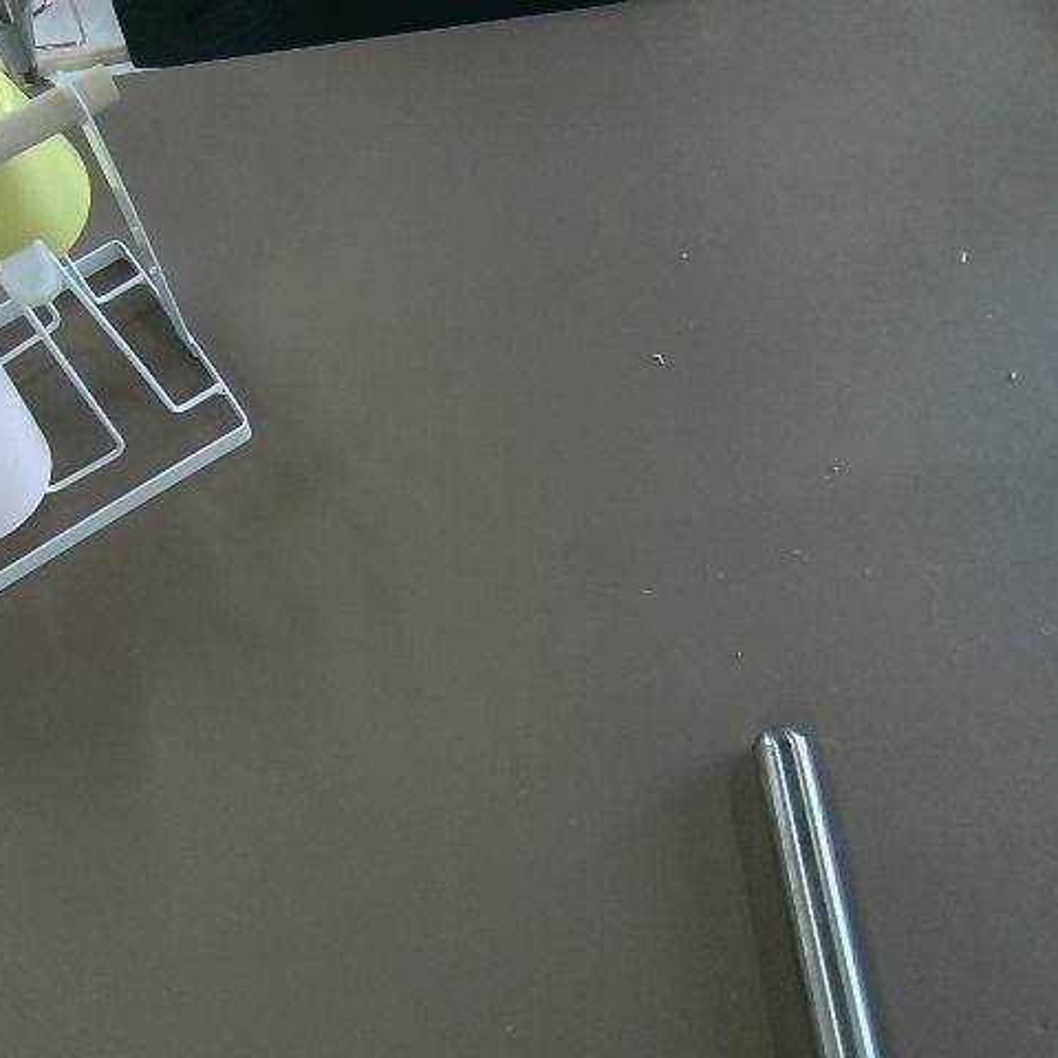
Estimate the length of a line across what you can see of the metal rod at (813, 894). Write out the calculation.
Actual size: about 2.2 cm
Opposite edges: (788, 900), (842, 889)
Apparent size = sqrt((842 - 788)^2 + (900 - 889)^2) = 55 px
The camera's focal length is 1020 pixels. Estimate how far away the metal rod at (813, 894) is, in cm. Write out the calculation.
Distance = focal length * actual size / apparent size = 1020 * 2.2 / 55 = 40.8 cm
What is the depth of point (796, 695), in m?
0.46
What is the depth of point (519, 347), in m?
0.53
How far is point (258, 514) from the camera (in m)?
0.50
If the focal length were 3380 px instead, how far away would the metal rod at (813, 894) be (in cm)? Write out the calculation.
Distance = focal length * actual size / apparent size = 3380 * 2.2 / 55 = 135.2 cm
